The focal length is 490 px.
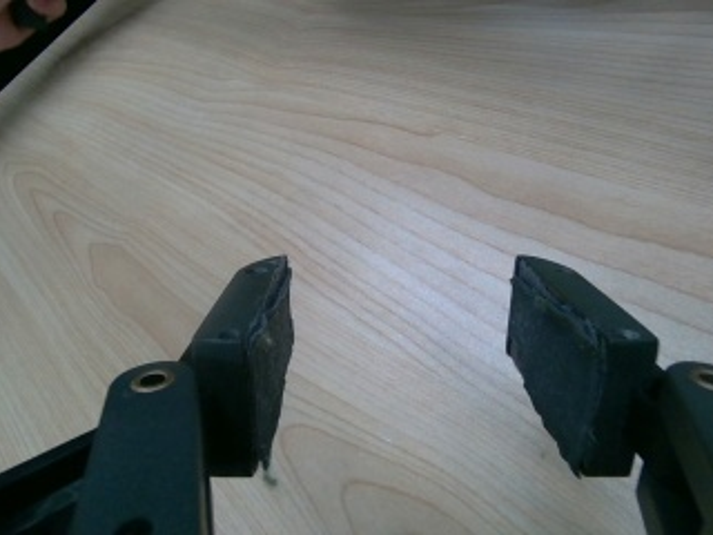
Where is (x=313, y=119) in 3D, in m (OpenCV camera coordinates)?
(-0.022, -0.075, 0.246)

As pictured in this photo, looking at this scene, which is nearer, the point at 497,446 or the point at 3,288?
the point at 497,446

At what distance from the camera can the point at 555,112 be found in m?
0.19

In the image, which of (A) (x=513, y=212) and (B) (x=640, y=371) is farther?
(A) (x=513, y=212)

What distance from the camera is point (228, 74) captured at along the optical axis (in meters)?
0.31

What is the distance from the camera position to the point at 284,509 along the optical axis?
0.492 ft

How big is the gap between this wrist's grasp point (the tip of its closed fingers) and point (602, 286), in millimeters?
72

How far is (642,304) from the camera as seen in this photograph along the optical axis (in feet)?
0.45

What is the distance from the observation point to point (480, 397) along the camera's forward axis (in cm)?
14.3

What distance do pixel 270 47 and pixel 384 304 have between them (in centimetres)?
20.8

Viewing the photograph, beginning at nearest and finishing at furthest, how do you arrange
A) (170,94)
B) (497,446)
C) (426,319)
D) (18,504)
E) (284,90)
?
1. (18,504)
2. (497,446)
3. (426,319)
4. (284,90)
5. (170,94)

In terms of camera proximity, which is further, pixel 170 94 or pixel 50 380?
pixel 170 94

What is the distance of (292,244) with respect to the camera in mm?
206

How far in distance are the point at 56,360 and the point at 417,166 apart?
191 mm

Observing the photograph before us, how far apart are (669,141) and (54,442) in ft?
0.86

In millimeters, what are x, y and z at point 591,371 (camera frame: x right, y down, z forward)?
(35, 15, 71)

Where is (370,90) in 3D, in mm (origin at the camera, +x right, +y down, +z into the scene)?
(7, -88, 239)

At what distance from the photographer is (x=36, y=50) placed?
50.2 cm

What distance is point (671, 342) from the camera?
130 millimetres

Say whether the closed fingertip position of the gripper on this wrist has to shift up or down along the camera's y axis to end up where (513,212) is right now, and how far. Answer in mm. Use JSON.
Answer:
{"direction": "up", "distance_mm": 26}

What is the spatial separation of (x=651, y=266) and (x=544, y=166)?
0.05 meters

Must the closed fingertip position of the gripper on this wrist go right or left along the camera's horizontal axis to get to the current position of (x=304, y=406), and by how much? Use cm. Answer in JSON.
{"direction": "left", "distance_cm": 2.8}

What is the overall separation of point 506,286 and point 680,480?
99 millimetres

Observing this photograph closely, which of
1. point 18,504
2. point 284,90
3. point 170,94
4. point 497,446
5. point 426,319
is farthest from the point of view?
point 170,94

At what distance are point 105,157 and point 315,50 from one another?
0.504ft

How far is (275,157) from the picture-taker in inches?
9.54

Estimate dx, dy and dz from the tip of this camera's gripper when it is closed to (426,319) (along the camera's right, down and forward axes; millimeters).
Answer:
(13, 11, 51)
